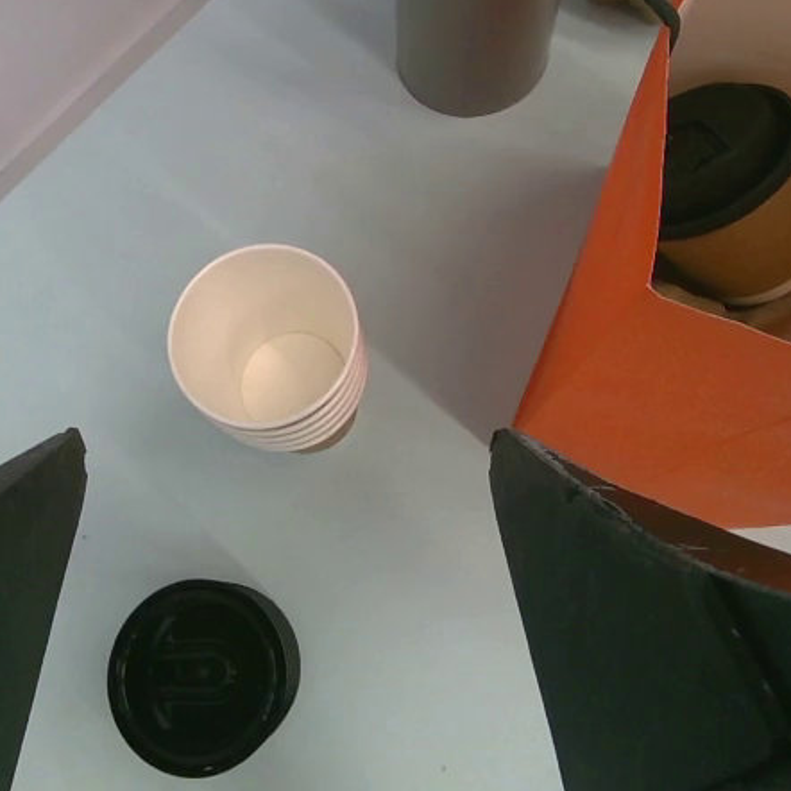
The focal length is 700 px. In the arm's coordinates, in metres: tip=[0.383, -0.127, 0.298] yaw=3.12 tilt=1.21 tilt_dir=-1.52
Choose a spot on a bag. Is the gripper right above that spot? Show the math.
Bag: at (725, 421)
Going straight down, the gripper lands at: (381, 547)
Offset right in the image ≈ 0.125 m
Offset up in the image ≈ 0.023 m
Image right, in the arm's axes = (cos(yaw), sin(yaw)) = (cos(3.12), sin(3.12)) = (-1.000, 0.022)
Image up, in the arm's axes = (-sin(yaw), cos(yaw)) = (-0.022, -1.000)
Move = offset right · image right + offset up · image up = 0.125 · (-1.000, 0.022) + 0.023 · (-0.022, -1.000) = (-0.126, -0.020) m
Target = tip + move = (0.383, -0.127) + (-0.126, -0.020) = (0.257, -0.147) m
Length of the move = √((-0.126)² + (-0.020)²) = 0.128 m
Lined up (within 0.02 m)? 0.128 ≥ 0.02, so no
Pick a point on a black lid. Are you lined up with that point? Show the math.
Black lid: at (204, 657)
Going straight down, the gripper lands at: (381, 547)
Offset right in the image ≈ -0.087 m
Offset up in the image ≈ -0.057 m
Image right, in the arm's axes = (cos(yaw), sin(yaw)) = (cos(3.12), sin(3.12)) = (-1.000, 0.022)
Image up, in the arm's axes = (-sin(yaw), cos(yaw)) = (-0.022, -1.000)
Move = offset right · image right + offset up · image up = -0.087 · (-1.000, 0.022) + (-0.057) · (-0.022, -1.000) = (0.088, 0.055) m
Target = tip + move = (0.383, -0.127) + (0.088, 0.055) = (0.471, -0.072) m
Length of the move = √(0.088² + 0.055²) = 0.104 m
Lined up (within 0.02 m)? 0.104 ≥ 0.02, so no
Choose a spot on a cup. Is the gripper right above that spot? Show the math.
Cup: at (263, 335)
Going straight down, the gripper lands at: (381, 547)
Offset right in the image ≈ -0.056 m
Offset up in the image ≈ 0.114 m
Image right, in the arm's axes = (cos(yaw), sin(yaw)) = (cos(3.12), sin(3.12)) = (-1.000, 0.022)
Image up, in the arm's axes = (-sin(yaw), cos(yaw)) = (-0.022, -1.000)
Move = offset right · image right + offset up · image up = -0.056 · (-1.000, 0.022) + 0.114 · (-0.022, -1.000) = (0.053, -0.115) m
Target = tip + move = (0.383, -0.127) + (0.053, -0.115) = (0.436, -0.242) m
Length of the move = √(0.053² + (-0.115)²) = 0.127 m
Lined up (within 0.02 m)? 0.127 ≥ 0.02, so no
